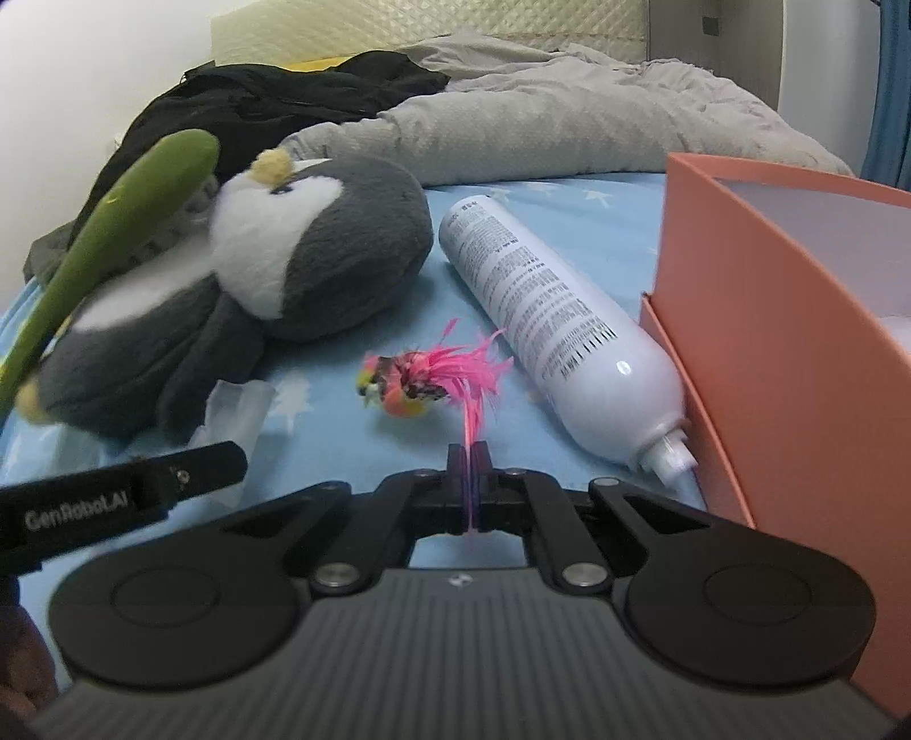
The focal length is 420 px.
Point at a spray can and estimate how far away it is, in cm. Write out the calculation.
Position in the image: (546, 319)
Edges: (525, 372), (618, 304)
Size in pixels = sqrt((618 - 525)^2 + (372 - 304)^2) = 115 px
Physical size: about 5.6 cm
Distance = focal length * physical size / size in pixels = 420 * 5.6 / 115 = 20.5 cm
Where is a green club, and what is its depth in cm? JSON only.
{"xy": [120, 229], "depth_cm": 17.4}
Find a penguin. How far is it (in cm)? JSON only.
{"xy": [274, 274], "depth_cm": 20.7}
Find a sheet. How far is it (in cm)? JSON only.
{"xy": [569, 188], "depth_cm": 40.7}
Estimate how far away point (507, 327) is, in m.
0.222
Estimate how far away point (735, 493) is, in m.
0.131
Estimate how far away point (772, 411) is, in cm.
11.3
